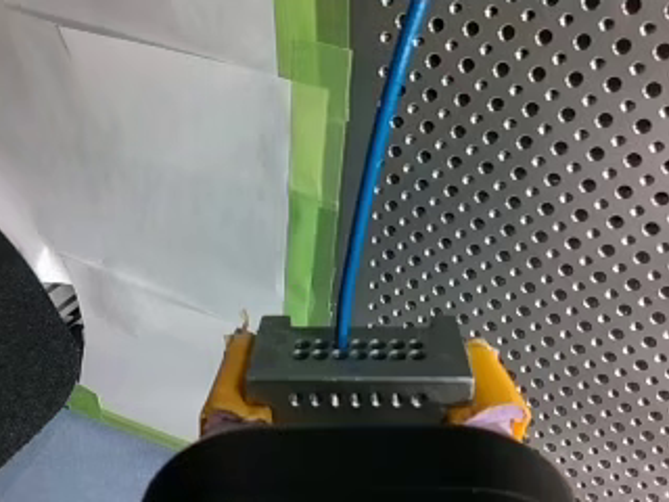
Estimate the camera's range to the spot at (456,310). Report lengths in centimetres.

About 45.6 cm.

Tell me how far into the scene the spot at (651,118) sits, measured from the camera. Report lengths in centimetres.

Approximately 34.0 cm.

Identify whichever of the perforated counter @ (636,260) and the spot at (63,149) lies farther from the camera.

My answer is the spot at (63,149).

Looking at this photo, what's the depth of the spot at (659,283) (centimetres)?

About 38.3 cm.

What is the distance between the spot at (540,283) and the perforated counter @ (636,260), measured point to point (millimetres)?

approx 60 mm

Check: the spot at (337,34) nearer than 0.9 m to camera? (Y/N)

Y

